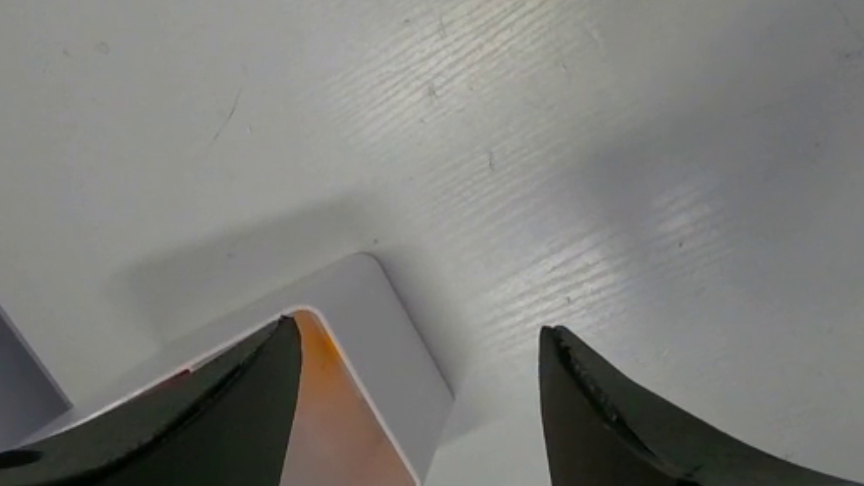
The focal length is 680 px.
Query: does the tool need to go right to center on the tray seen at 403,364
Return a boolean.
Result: false
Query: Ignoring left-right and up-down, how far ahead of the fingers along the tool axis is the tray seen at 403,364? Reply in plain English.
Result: Close to 7.4 centimetres.
